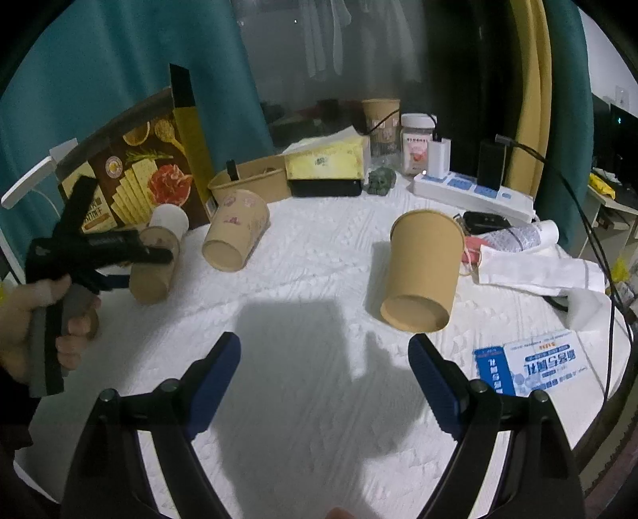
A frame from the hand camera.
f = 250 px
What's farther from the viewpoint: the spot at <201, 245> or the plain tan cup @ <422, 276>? That would be the spot at <201, 245>.
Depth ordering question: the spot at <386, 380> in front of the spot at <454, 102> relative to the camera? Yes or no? Yes.
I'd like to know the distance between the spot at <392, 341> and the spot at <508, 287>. Estimated: 134 millimeters.
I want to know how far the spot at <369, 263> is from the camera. Approximately 253 millimeters.
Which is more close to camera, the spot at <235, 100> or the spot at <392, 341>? I'd say the spot at <392, 341>.
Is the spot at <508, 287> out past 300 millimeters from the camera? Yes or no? No.
